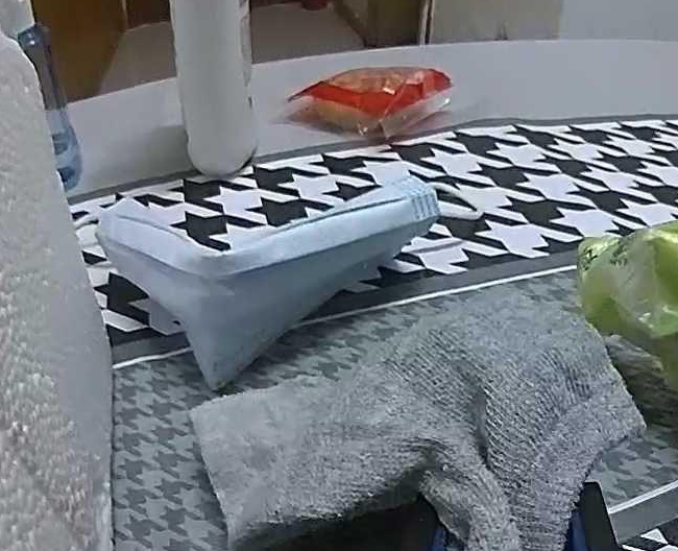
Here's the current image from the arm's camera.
1. What depth would a depth sensor at the camera report for the point at (360, 5)? In inches, please.
114.0
2. What depth would a depth sensor at the camera report for the point at (35, 232)? In inches, please.
5.9
3. What depth would a depth sensor at the camera report for the point at (448, 448)? In inches, please.
4.5
4. What depth would a depth sensor at the camera report for the point at (583, 304)? In inches, please.
7.4
5. What depth would a depth sensor at the camera report for the point at (185, 223)? In inches, please.
11.4
6. What depth would a depth sensor at the camera report for the point at (469, 9)? In inches, please.
67.6
7. Need depth of the point at (474, 24) from the camera. In inches, please.
67.7
